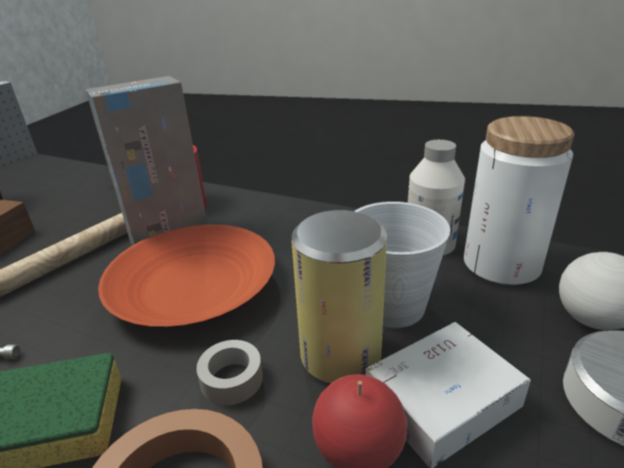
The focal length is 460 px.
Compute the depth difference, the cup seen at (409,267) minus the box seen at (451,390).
That's about 1.9 inches.
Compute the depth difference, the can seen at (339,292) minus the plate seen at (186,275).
That's about -7.0 inches.
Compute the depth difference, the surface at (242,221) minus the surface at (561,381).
That's about 9.2 inches.
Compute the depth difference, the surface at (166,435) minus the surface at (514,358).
That's about -2.8 inches.
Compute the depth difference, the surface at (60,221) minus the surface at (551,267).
That's about 5.2 inches.
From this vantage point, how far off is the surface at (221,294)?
About 17.7 inches from the camera.
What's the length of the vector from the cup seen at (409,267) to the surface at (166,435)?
It comes to 8.2 inches.
